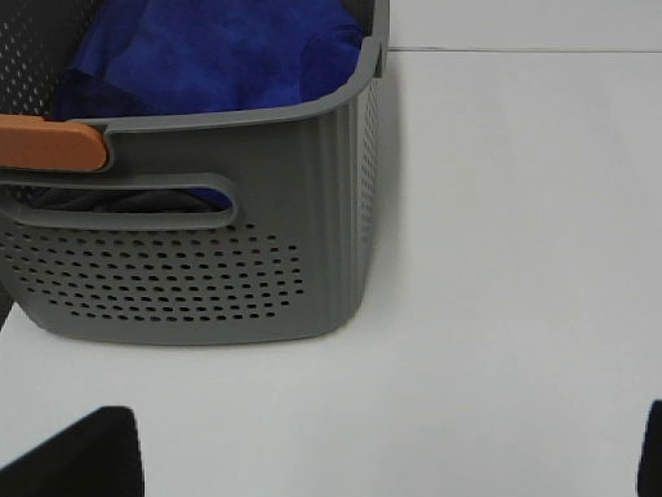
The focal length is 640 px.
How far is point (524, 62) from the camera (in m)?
0.67
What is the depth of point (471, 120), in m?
0.60
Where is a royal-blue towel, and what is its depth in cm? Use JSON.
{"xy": [220, 53], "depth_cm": 49.3}
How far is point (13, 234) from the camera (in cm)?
33.9
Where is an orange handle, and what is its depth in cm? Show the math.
Position in the image: (38, 142)
Endpoints: (42, 171), (45, 119)
Apparent span = √((45 − 42)² + (171 − 119)²) = 52 px
Real span ≈ 2.5 cm
Distance = focal length × real span / apparent span = 640 × 2.5 / 52 = 30.8 cm
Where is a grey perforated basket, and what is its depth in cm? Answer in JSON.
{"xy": [199, 279], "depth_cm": 36.6}
